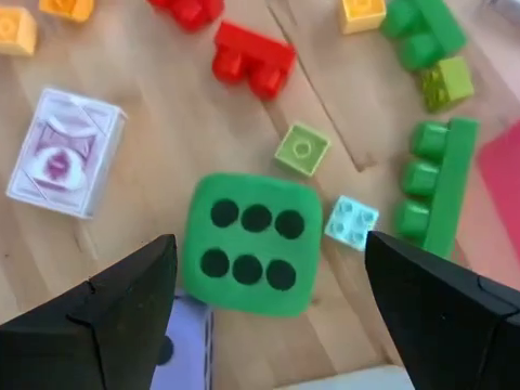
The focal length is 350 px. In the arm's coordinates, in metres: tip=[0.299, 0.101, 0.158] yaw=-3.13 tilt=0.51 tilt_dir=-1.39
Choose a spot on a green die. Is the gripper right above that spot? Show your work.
Green die: at (252, 244)
Spot straight below the gripper: (279, 247)
Gap right in the picture ~ -0.015 m
Gap up in the picture ~ 0.002 m
Picture right, in the arm's axes = (cos(yaw), sin(yaw)) = (cos(-3.13), sin(-3.13)) = (-1.000, -0.012)
Picture up, in the arm's axes = (-sin(yaw), cos(yaw)) = (0.012, -1.000)
Move = gap right * picture right + gap up * picture up = -0.015 * (-1.000, -0.012) + 0.002 * (0.012, -1.000) = (0.015, -0.002) m
New position = tip + move = (0.299, 0.101) + (0.015, -0.002) = (0.314, 0.099) m
Length of the move = sqrt(0.015**2 + (-0.002)**2) = 0.015 m
Lined up (within 0.02 m)? 0.015 < 0.02, so yes
